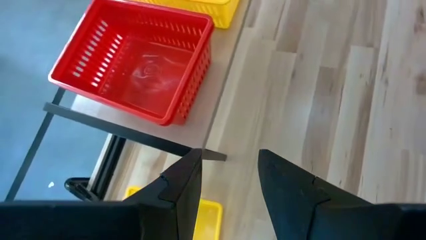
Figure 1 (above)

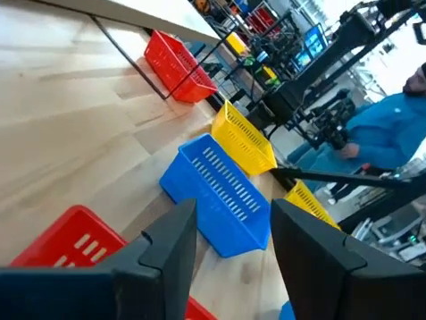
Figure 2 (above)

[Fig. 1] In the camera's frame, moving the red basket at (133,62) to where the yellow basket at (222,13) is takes 115 mm right, 48 mm up and 31 mm back.
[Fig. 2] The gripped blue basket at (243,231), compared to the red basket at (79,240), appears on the right side in the image.
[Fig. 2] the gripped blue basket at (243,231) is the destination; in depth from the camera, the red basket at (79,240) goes farther
